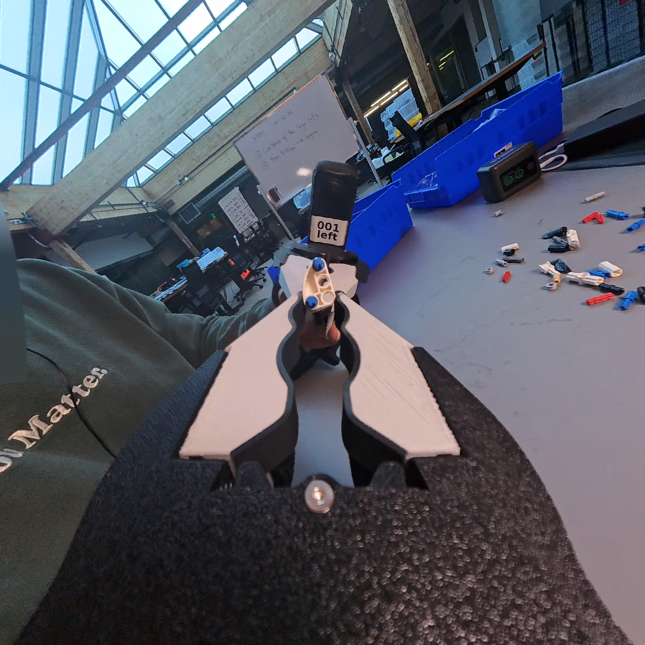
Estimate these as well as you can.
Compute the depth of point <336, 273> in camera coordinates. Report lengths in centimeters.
About 22.7 centimeters.
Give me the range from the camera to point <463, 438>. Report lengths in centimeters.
6.7 centimeters, roughly.
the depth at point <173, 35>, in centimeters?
It's 469.2 centimeters away.
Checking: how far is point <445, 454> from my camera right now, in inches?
About 2.5 inches.
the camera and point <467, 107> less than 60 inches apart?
No.
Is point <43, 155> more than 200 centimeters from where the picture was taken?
Yes.
